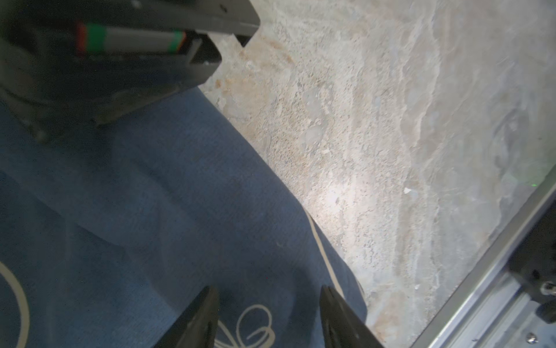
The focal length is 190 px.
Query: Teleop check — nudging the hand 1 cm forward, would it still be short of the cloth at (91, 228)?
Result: yes
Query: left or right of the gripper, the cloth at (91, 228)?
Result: Left, no doubt.
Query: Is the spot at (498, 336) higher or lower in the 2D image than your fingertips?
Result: In the 2D image, the spot at (498, 336) appears lower than the fingertips.
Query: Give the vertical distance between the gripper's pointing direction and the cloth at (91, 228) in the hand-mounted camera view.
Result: Looks like 1.4 cm up.
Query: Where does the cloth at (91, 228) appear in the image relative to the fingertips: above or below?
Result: The cloth at (91, 228) appears above the fingertips in the image.
